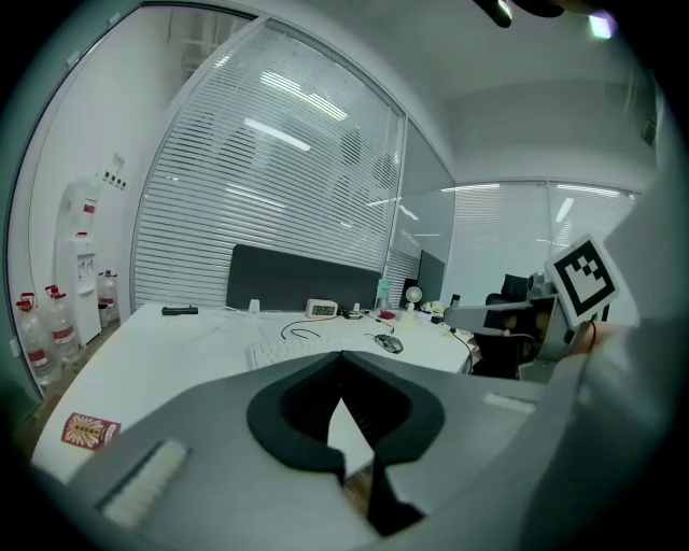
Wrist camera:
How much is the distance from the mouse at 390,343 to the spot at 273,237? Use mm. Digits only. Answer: 605
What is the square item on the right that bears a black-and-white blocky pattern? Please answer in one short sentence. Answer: It is a printed fiducial marker.
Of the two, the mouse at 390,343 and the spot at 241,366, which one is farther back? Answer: mouse at 390,343
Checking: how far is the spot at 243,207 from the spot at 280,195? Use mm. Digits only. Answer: 159
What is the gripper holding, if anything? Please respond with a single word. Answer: Nothing
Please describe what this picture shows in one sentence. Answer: The picture shows a wide-angle view past a gripper of an office with a white desk holding a keyboard, a mouse, a digital clock and other small items, with glass partitions and blinds behind it and a water dispenser with large bottles to the left.
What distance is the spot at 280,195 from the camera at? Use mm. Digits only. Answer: 618
